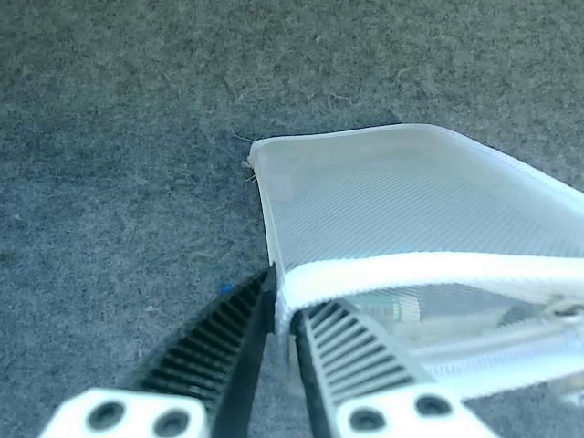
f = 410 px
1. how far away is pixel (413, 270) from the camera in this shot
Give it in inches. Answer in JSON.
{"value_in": 4.4}
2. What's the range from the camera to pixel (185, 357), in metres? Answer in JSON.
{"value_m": 0.093}
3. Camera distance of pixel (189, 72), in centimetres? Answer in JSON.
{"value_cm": 27.2}
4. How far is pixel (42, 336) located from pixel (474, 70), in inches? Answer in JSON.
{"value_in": 13.0}
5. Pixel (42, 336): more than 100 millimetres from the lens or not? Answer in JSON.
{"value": true}
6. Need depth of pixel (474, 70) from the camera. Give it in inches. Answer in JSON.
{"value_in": 11.0}
